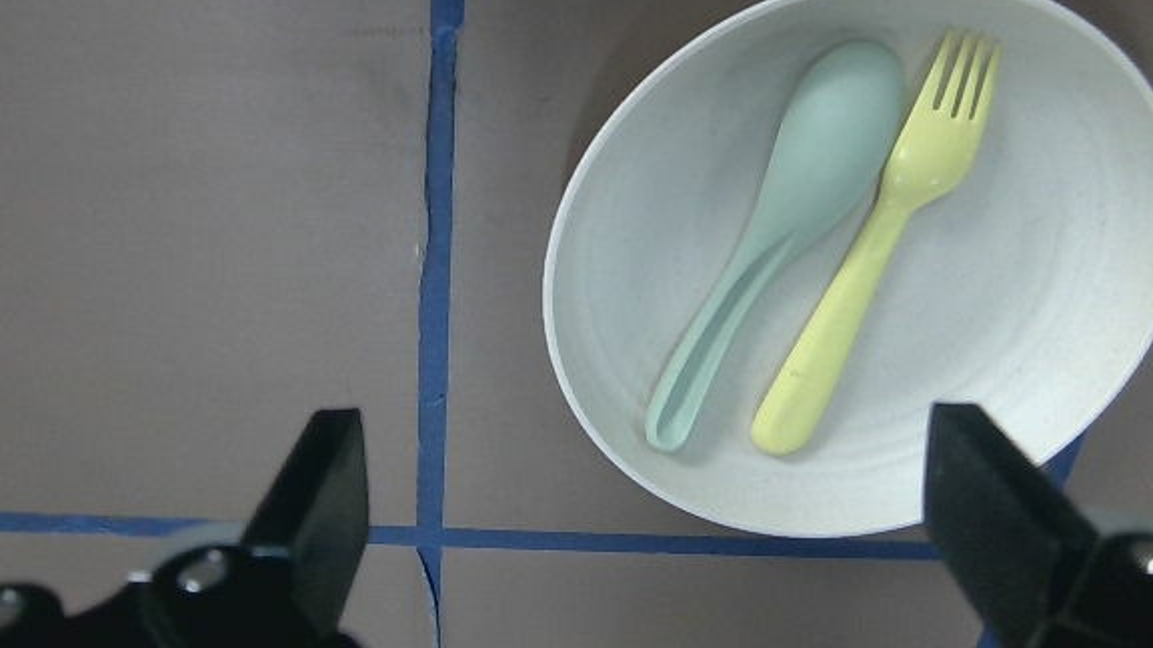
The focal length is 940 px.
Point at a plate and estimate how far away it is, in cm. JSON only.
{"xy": [1021, 305], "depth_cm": 31.7}
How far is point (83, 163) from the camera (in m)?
0.286
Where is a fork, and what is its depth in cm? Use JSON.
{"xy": [931, 159], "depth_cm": 27.6}
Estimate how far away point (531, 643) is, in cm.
38.5
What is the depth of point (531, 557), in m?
0.364
